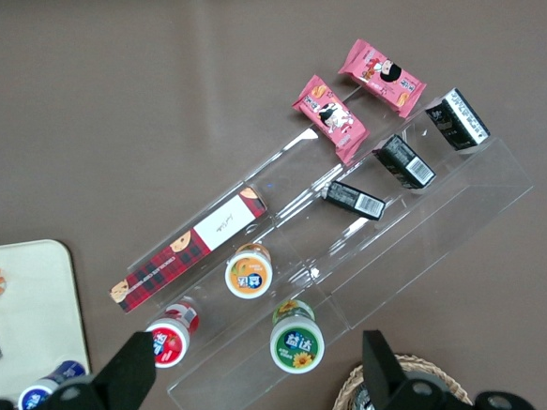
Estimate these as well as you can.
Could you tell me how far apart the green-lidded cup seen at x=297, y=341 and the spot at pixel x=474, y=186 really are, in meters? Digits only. 0.415
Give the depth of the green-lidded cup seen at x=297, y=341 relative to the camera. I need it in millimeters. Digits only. 360
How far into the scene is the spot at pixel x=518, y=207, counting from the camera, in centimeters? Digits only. 58.4
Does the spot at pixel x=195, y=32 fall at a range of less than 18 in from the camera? No.
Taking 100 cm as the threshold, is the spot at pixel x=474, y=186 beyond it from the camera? No.
